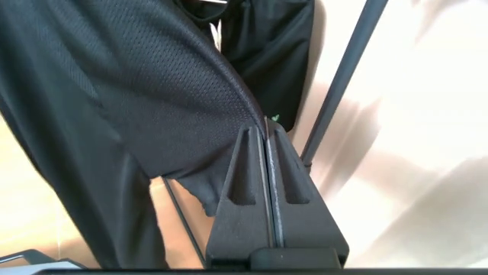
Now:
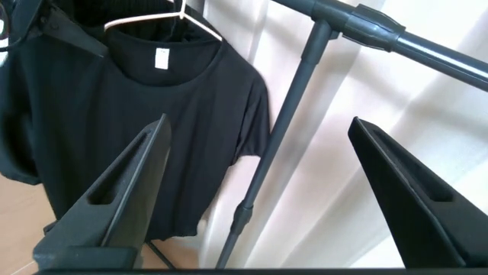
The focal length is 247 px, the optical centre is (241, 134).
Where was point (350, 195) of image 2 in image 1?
[452, 188]
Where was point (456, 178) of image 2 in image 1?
out of view
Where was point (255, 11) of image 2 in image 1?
out of view
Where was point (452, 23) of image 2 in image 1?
out of view
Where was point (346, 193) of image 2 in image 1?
[446, 185]
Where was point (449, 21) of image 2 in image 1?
out of view
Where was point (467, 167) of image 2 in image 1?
out of view
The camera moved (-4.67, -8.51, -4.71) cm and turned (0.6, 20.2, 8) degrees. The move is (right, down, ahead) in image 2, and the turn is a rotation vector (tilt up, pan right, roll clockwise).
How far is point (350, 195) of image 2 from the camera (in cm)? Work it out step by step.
Same point in image 1: (452, 188)
Lens distortion: small
Without the rotation = (452, 188) rotated by (-0.6, -20.2, -8) degrees = (337, 161)
Parallax in y = 161 - 195 = -34 px
Pixels from centre = 161 - 134 = 27 px
Depth = (focal length * move down - pixels from centre * move ahead) / parallax = (247 * (-8.51) - 27 * (-4.71)) / (-34) = (-2101.97 - (-127.17)) / (-34) = -1974.8 / (-34) = 58.1 cm
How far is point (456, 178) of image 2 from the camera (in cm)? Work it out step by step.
Same point in image 1: out of view, so can't triangulate
Depth by eye ~ 42.8 cm
